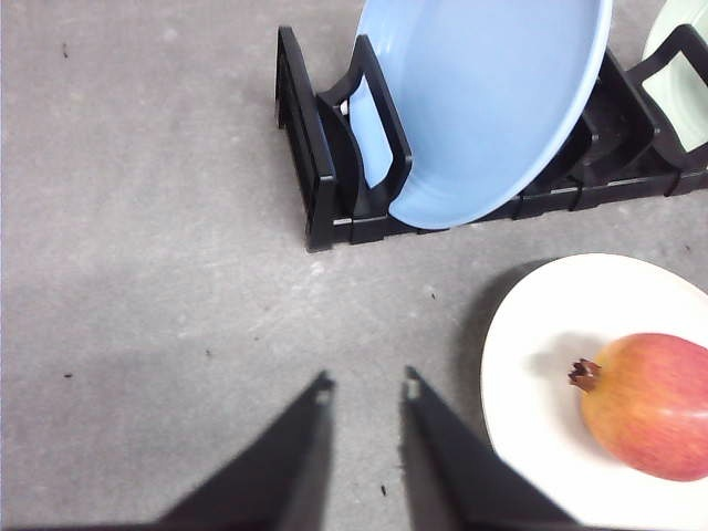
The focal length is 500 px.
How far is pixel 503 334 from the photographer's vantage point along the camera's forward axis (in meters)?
0.32

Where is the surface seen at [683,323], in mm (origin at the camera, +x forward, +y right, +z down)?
(353, 220, 41)

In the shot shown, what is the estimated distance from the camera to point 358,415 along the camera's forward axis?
0.963ft

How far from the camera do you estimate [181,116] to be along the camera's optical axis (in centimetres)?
37.0

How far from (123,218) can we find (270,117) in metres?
0.13

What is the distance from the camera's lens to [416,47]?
0.35 m

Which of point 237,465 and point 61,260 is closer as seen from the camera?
point 237,465

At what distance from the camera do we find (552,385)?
32.5 centimetres

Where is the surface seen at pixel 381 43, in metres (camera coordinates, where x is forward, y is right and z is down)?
(0.356, 0.009, -0.156)

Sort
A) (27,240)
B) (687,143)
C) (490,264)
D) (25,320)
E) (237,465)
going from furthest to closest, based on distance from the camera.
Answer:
(687,143) > (490,264) > (27,240) > (25,320) > (237,465)

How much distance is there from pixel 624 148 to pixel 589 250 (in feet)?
0.25

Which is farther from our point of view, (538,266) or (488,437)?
(538,266)

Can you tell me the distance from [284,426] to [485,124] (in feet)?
0.81

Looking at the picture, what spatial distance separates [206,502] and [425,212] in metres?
0.26

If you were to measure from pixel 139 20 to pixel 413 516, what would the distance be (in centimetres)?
43.4

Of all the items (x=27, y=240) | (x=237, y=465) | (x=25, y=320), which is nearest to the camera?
(x=237, y=465)

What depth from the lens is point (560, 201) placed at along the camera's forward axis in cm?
38.1

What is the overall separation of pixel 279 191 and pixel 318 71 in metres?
0.13

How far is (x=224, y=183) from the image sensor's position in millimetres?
350

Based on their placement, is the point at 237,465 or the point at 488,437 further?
the point at 488,437

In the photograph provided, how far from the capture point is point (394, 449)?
288 mm

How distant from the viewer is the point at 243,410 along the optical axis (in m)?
0.28

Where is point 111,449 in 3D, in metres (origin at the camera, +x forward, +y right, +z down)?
(0.262, -0.134, 0.096)
